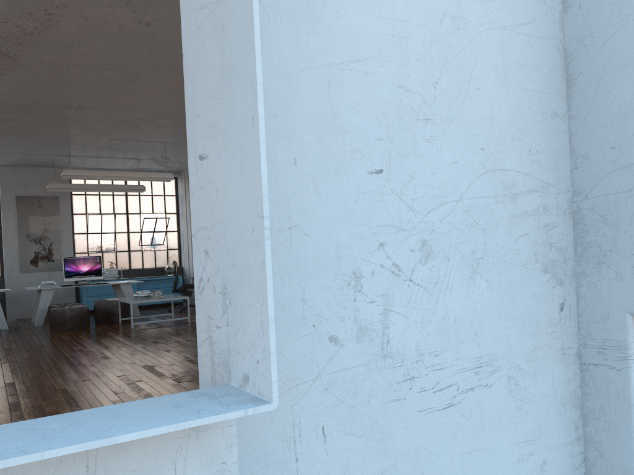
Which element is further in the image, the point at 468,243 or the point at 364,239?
the point at 468,243

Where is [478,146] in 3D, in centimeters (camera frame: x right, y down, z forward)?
(49, -32, 165)

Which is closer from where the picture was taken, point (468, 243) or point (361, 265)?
point (361, 265)

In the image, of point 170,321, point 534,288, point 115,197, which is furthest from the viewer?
point 115,197

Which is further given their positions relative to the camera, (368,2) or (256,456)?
(368,2)

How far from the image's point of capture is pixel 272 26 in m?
1.29

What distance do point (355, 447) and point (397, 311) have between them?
37cm

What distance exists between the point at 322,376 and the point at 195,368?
14.7 ft

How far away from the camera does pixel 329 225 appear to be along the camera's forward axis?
1.37 m

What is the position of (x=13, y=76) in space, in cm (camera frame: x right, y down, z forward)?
(-341, -198, 617)

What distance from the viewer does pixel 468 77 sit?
1633 mm

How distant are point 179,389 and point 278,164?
3824 mm

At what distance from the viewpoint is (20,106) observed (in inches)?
289

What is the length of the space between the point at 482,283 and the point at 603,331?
51 centimetres

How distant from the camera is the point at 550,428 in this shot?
5.89ft

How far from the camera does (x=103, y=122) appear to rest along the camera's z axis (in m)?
8.43

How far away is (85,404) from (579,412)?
12.3ft

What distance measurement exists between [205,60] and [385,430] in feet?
3.29

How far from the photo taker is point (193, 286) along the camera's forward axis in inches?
450

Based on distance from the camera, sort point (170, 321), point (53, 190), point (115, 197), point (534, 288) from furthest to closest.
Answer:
1. point (115, 197)
2. point (53, 190)
3. point (170, 321)
4. point (534, 288)

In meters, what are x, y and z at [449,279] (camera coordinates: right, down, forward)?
(0.38, 0.08, 1.57)

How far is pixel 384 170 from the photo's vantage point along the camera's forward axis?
1460 mm

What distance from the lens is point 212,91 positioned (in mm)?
1049
